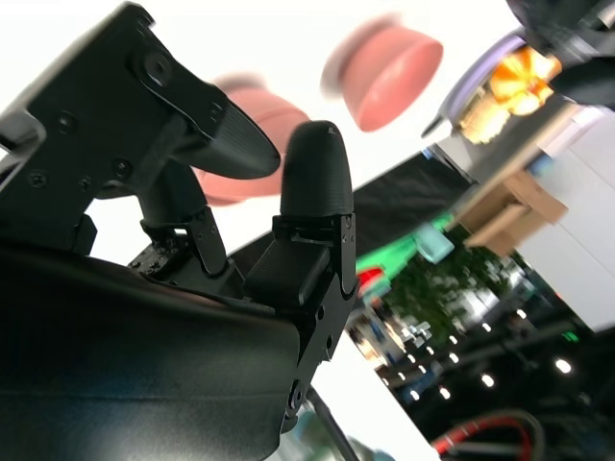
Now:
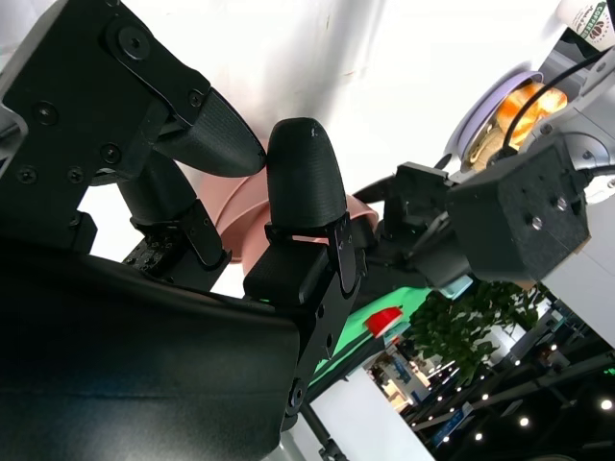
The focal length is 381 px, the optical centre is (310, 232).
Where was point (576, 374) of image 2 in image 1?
[539, 338]
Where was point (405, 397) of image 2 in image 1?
[379, 356]
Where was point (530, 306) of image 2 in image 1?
[505, 276]
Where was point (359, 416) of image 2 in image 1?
[337, 372]
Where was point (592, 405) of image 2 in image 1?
[552, 367]
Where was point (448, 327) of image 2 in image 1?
[425, 292]
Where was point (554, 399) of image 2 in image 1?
[517, 360]
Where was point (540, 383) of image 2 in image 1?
[506, 347]
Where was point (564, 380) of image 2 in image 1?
[528, 344]
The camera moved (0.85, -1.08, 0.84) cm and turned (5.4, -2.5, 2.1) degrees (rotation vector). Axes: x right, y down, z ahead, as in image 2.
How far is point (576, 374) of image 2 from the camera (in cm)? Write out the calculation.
Match in image 1: (539, 338)
Lens distortion: small
With the camera's turn undone = (539, 338) rotated by (-5.4, 2.5, -2.1) degrees = (575, 372)
Disparity in y = 372 - 374 = -2 px, too small to triangulate
Estimated depth ~ 440.0 cm
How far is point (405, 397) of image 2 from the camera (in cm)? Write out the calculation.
Match in image 1: (379, 356)
Lens distortion: small
With the camera's turn undone = (379, 356) rotated by (-5.4, 2.5, -2.1) degrees = (405, 395)
Disparity in y = 395 - 397 = -2 px, too small to triangulate
Estimated depth ~ 469.2 cm
